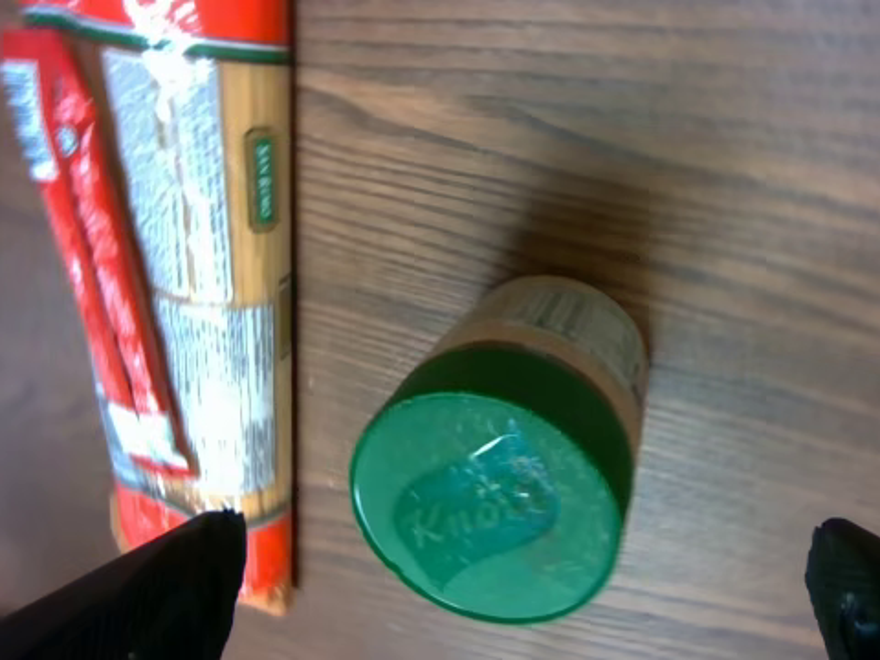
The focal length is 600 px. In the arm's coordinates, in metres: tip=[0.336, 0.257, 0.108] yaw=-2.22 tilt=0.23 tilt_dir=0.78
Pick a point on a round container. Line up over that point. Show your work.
Round container: pixel (492, 477)
Going straight down, the gripper lands at: (561, 437)
Gap right in the image ≈ -0.014 m
Gap up in the image ≈ -0.011 m
Image right, in the arm's axes = (cos(yaw), sin(yaw)) = (cos(-2.22), sin(-2.22)) = (-0.605, -0.797)
Image up, in the arm's axes = (-sin(yaw), cos(yaw)) = (0.797, -0.605)
Move = gap right × image right + gap up × image up = -0.014 × (-0.605, -0.797) + (-0.011) × (0.797, -0.605) = (0.000, 0.018) m
New position = tip + move = (0.336, 0.257) + (0.000, 0.018) = (0.336, 0.275) m
Distance to move = √(0.000² + 0.018²) = 0.018 m
Lined up before moving (within 0.02 m)? 0.018 < 0.02, so yes
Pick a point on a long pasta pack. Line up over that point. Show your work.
Long pasta pack: pixel (147, 81)
Going straight down, the gripper lands at: (561, 437)
Gap right in the image ≈ -0.130 m
Gap up in the image ≈ 0.068 m
Image right, in the arm's axes = (cos(yaw), sin(yaw)) = (cos(-2.22), sin(-2.22)) = (-0.605, -0.797)
Image up, in the arm's axes = (-sin(yaw), cos(yaw)) = (0.797, -0.605)
Move = gap right × image right + gap up × image up = -0.130 × (-0.605, -0.797) + 0.068 × (0.797, -0.605) = (0.133, 0.062) m
New position = tip + move = (0.336, 0.257) + (0.133, 0.062) = (0.469, 0.319) m
Distance to move = √(0.133² + 0.062²) = 0.147 m
Lined up before moving (within 0.02 m)? 0.147 ≥ 0.02, so no
